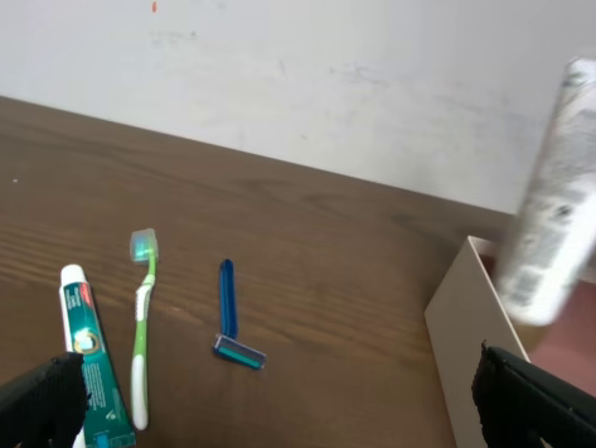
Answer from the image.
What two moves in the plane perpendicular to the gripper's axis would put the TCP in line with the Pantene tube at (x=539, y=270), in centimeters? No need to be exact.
Right 17 centimetres, down 6 centimetres
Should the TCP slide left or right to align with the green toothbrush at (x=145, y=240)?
Left
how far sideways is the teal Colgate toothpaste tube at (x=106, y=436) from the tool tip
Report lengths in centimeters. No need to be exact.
Left 9 centimetres
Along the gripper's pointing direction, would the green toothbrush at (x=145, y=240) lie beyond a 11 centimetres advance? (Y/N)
Y
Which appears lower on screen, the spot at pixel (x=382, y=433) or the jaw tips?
The spot at pixel (x=382, y=433)
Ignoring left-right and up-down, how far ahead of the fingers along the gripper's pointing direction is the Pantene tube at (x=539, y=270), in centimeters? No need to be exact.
15 centimetres
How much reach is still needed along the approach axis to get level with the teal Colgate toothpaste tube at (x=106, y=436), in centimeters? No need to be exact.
8 centimetres
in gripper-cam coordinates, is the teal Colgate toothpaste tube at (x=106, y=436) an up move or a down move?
Down
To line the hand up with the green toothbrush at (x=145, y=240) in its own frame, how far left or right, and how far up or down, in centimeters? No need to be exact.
Left 12 centimetres, down 10 centimetres
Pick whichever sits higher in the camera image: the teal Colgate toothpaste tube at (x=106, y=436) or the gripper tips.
The gripper tips
